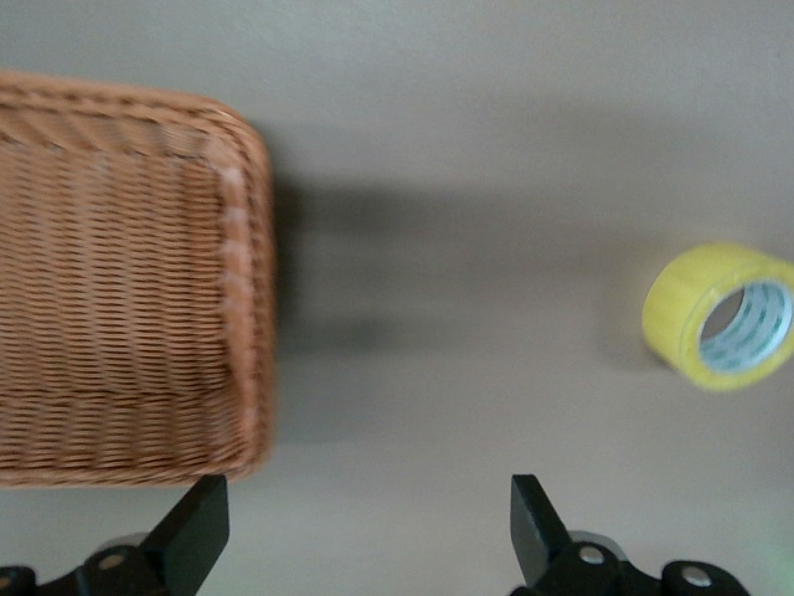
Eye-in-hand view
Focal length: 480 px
### To place the brown basket @ x=125, y=286 at the horizontal centre of the image, should we move it left or right?
Right

### Which side of the tape is the brown basket @ x=125, y=286 on in the image, left or right?
Left

### Should the gripper go down or up in the frame to widen its gap from the tape?
Down

